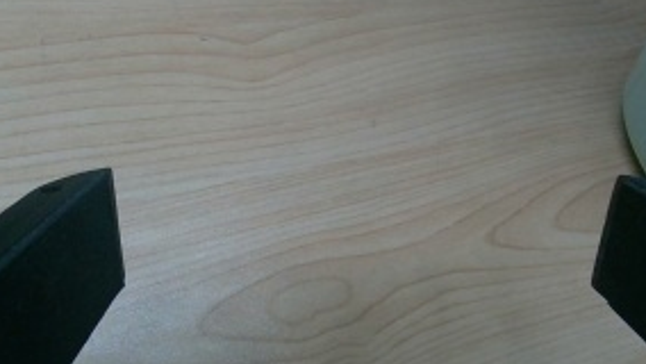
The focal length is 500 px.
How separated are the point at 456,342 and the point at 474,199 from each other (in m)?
0.056

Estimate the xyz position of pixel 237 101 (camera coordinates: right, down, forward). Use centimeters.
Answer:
(-3.3, -3.1, 19.0)

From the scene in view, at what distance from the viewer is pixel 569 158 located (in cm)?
20.1

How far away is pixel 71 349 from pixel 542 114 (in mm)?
201

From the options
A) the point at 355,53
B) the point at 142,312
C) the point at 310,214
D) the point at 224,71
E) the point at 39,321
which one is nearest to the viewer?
the point at 39,321

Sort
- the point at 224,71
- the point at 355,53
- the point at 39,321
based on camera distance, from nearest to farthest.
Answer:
the point at 39,321
the point at 224,71
the point at 355,53

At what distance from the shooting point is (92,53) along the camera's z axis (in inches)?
7.62

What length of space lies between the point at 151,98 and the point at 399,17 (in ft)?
0.427

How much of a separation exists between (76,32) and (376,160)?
5.27 inches

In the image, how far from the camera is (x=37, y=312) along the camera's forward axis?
0.220 ft

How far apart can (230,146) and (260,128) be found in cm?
1.4

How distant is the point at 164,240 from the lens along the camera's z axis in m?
0.149

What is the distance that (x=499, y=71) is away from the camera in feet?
0.754

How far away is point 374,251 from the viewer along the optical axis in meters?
0.158

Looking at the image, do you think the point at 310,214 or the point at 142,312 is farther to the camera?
the point at 310,214

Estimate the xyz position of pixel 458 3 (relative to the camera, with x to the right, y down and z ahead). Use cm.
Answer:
(7.2, -9.6, 26.3)

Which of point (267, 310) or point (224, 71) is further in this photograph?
point (224, 71)

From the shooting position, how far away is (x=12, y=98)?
6.80 inches

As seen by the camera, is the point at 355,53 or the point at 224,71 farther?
the point at 355,53

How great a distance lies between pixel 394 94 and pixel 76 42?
13.2 centimetres

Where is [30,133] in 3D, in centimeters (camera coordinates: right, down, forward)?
(-9.9, -1.7, 16.5)

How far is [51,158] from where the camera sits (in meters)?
0.160

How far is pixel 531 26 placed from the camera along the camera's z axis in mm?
261
